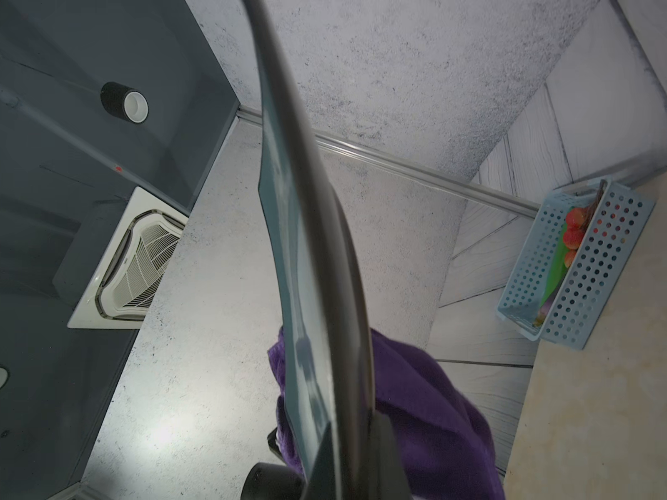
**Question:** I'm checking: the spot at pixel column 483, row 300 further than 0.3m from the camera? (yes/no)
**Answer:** Yes

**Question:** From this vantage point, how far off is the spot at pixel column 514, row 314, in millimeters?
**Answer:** 616mm

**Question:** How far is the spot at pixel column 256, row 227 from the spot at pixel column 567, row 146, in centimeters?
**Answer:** 67cm

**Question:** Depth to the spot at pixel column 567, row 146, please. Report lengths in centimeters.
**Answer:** 50cm

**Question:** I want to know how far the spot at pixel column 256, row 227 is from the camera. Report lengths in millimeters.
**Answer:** 720mm

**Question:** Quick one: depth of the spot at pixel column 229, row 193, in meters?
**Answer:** 0.74m

